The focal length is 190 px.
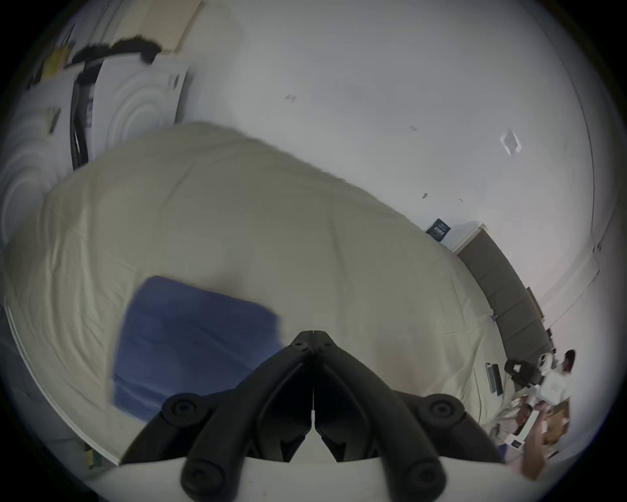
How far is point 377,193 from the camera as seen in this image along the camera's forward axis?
1.058 m

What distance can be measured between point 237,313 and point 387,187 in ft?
3.481

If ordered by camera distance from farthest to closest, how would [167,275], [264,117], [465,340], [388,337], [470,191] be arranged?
[470,191] → [264,117] → [465,340] → [388,337] → [167,275]

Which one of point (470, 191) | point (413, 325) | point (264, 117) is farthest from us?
point (470, 191)

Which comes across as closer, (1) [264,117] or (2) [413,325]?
(2) [413,325]

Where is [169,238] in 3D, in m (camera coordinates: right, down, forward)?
(-0.289, -0.027, 0.300)

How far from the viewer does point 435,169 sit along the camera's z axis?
90.3 cm

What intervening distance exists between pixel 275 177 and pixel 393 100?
0.753 metres

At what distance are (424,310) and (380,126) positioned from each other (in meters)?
0.907

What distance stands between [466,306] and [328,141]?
110.2 centimetres

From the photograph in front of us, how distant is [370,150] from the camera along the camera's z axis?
0.899m

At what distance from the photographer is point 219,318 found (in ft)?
0.814

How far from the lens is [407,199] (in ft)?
3.465

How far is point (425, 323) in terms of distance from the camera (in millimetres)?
459

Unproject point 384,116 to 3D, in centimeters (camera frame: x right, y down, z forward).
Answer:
(37.1, -71.3, 76.5)

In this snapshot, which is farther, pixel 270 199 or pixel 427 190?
pixel 427 190

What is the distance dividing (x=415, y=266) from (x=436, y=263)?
256 millimetres

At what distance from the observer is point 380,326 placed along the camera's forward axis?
1.264 feet

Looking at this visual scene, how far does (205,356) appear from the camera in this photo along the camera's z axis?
0.196 metres

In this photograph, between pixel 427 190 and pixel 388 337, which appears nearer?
pixel 388 337

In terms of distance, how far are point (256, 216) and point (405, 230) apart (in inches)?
31.38

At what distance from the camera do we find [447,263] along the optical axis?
2.976ft

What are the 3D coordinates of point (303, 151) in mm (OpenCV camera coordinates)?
(-55, -560, 937)
